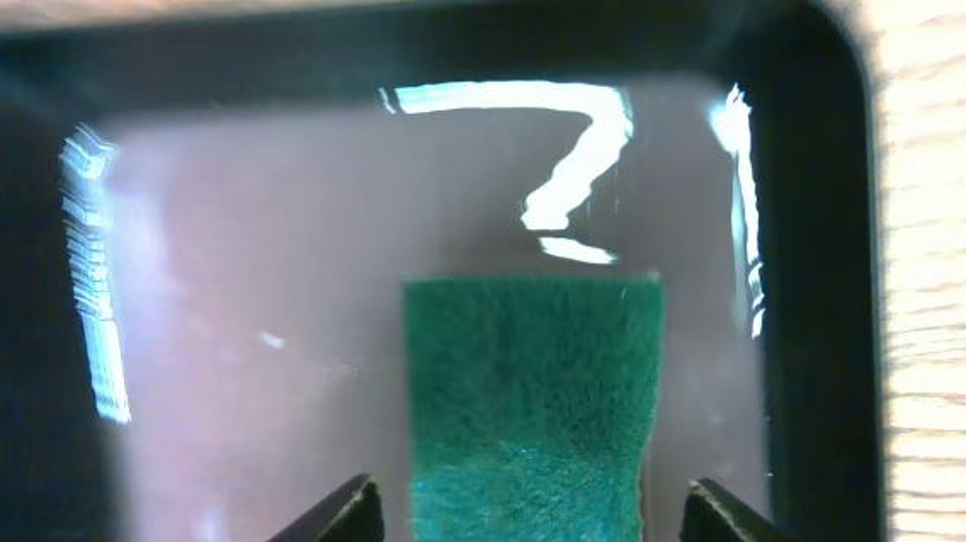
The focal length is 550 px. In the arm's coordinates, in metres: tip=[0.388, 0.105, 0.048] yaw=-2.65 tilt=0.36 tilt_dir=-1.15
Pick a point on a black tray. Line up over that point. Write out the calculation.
Black tray: at (72, 77)
Spot straight below the gripper: (527, 460)
Gap right in the image ≈ -0.098 m
Gap up in the image ≈ 0.081 m
Image right, in the arm's axes = (cos(yaw), sin(yaw)) = (cos(-2.65), sin(-2.65)) = (-0.882, -0.472)
Image up, in the arm's axes = (-sin(yaw), cos(yaw)) = (0.472, -0.882)
Move = gap right × image right + gap up × image up = -0.098 × (-0.882, -0.472) + 0.081 × (0.472, -0.882) = (0.125, -0.025) m
Target = tip + move = (0.388, 0.105) + (0.125, -0.025) = (0.513, 0.080) m
Length of the move = √(0.125² + (-0.025)²) = 0.127 m
Lined up already (within 0.02 m)? 0.127 ≥ 0.02, so no
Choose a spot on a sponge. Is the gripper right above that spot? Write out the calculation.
Sponge: at (533, 349)
Spot straight below the gripper: (527, 460)
Gap right in the image ≈ 0.000 m
Gap up in the image ≈ 0.024 m
Image right, in the arm's axes = (cos(yaw), sin(yaw)) = (cos(-2.65), sin(-2.65)) = (-0.882, -0.472)
Image up, in the arm's axes = (-sin(yaw), cos(yaw)) = (0.472, -0.882)
Move = gap right × image right + gap up × image up = 0.000 × (-0.882, -0.472) + 0.024 × (0.472, -0.882) = (0.011, -0.021) m
Target = tip + move = (0.388, 0.105) + (0.011, -0.021) = (0.399, 0.084) m
Length of the move = √(0.011² + (-0.021)²) = 0.024 m
Lined up (within 0.02 m)? 0.024 ≥ 0.02, so no
